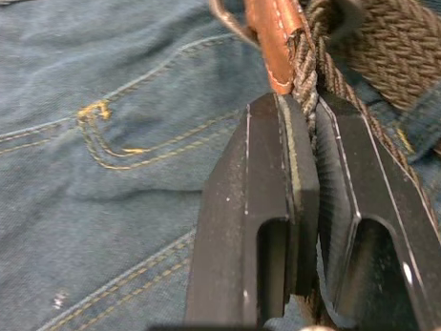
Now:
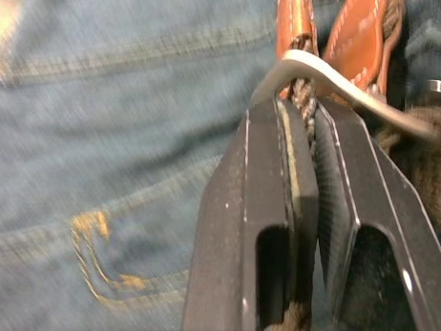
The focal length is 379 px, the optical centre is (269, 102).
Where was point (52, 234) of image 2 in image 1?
[61, 126]
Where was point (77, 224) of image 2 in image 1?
[82, 115]
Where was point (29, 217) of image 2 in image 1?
[37, 113]
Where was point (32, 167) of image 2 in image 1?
[35, 74]
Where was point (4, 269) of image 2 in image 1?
[21, 157]
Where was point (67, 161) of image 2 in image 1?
[66, 65]
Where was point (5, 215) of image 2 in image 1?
[16, 115]
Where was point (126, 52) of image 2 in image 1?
out of view
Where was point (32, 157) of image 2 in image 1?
[34, 66]
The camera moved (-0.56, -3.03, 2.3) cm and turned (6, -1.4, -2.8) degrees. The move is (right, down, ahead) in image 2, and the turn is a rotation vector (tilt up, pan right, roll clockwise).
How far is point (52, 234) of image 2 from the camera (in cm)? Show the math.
In image 1: (61, 126)
Lens distortion: small
Corrected for the turn = (61, 126) rotated by (-6, 1.4, 2.8) degrees = (69, 156)
Disparity in y = 156 − 234 = -78 px
Pixels from centre = 156 − 102 = 54 px
Depth = (focal length × move down − pixels from centre × move ahead) ÷ disparity = (379 × (-3.03) − 54 × 2.3) ÷ (-78) = (-1148.37 − 124.2) ÷ (-78) = -1272.57 ÷ (-78) = 16.3 cm
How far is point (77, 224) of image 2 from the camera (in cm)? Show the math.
In image 1: (82, 115)
Lens distortion: small
Corrected for the turn = (82, 115) rotated by (-6, 1.4, 2.8) degrees = (91, 146)
Disparity in y = 146 − 224 = -78 px
Pixels from centre = 146 − 102 = 44 px
Depth = (focal length × move down − pixels from centre × move ahead) ÷ disparity = (379 × (-3.03) − 44 × 2.3) ÷ (-78) = (-1148.37 − 101.2) ÷ (-78) = -1249.57 ÷ (-78) = 16.0 cm
